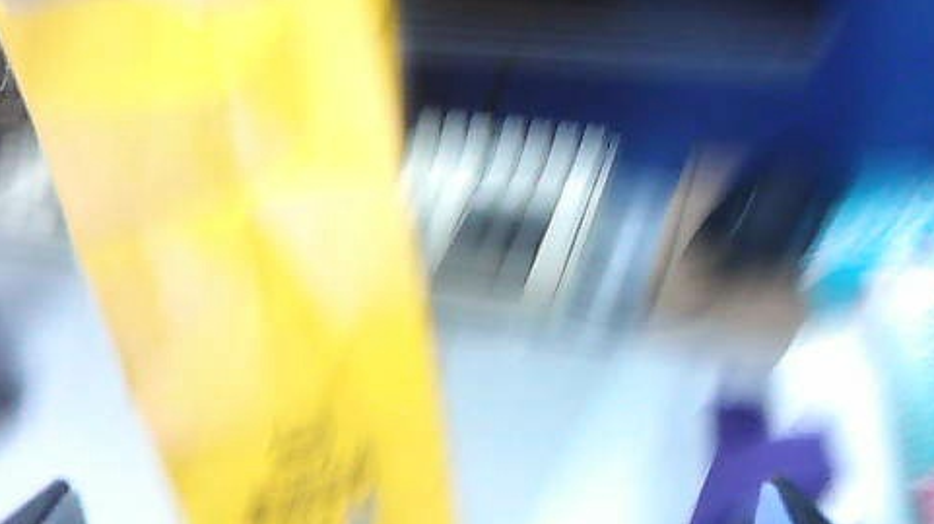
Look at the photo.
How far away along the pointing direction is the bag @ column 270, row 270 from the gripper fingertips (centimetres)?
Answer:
Looks like 14.8 centimetres.
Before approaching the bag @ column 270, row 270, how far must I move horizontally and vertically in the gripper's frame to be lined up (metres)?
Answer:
The alignment correction needed for the bag @ column 270, row 270 in the gripper frame is 0.066 metres to the left and 0.092 metres down.
